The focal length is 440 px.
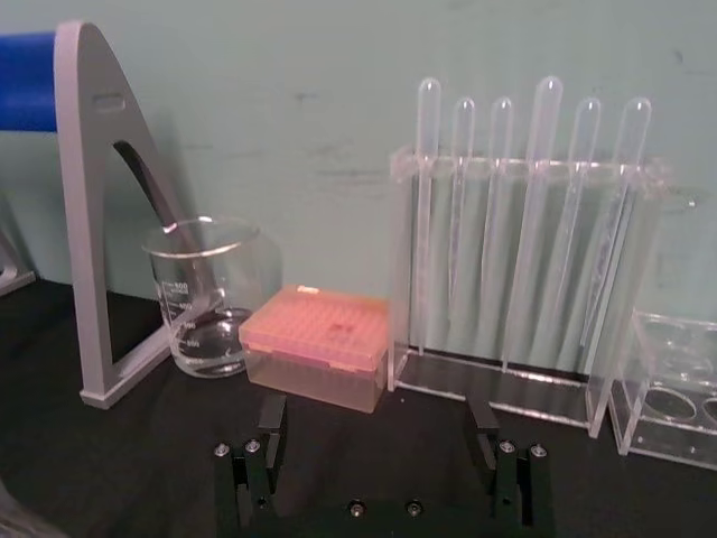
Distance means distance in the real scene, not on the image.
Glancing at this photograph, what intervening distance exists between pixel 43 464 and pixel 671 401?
0.429 metres

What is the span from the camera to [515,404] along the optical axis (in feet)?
1.103

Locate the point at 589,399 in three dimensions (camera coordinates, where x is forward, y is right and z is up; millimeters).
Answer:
(327, 175, -97)

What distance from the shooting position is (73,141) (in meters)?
0.302

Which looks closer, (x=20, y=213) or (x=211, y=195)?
(x=211, y=195)

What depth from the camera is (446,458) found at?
0.969 feet

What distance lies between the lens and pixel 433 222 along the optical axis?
355 mm

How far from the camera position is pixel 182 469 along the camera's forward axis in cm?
29.3

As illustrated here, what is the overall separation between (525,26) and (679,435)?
27.9cm

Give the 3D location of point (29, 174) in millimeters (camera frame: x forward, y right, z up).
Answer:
(497, -371, 108)

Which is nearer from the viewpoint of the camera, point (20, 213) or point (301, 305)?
point (301, 305)

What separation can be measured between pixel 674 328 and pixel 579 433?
0.338ft

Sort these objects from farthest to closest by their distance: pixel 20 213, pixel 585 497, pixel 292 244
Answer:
pixel 20 213
pixel 292 244
pixel 585 497

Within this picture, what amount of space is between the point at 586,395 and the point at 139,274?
1.529 ft

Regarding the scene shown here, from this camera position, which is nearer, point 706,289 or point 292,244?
point 706,289

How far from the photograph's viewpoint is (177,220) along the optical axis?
40.1 centimetres

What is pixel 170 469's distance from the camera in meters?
0.293

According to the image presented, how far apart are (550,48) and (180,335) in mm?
342

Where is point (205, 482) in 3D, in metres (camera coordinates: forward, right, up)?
(0.283, -0.097, -0.138)

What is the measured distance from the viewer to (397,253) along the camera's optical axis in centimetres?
35.9

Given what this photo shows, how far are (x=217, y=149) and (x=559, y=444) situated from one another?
0.365 metres

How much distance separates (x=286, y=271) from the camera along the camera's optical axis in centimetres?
43.1

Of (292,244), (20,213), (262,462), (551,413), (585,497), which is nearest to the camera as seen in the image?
(262,462)
